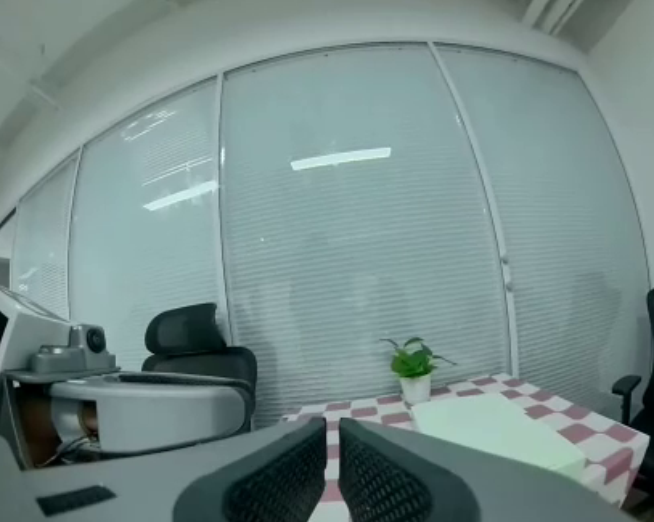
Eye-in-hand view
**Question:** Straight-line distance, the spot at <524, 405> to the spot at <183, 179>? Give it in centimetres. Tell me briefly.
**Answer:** 154.6 cm

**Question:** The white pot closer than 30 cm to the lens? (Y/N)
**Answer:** N

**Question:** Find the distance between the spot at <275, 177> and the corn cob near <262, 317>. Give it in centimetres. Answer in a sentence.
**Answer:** No corn cob in view, so I can't say.

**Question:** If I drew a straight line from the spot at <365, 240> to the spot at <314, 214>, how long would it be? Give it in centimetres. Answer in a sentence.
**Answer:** It's about 22.3 cm.

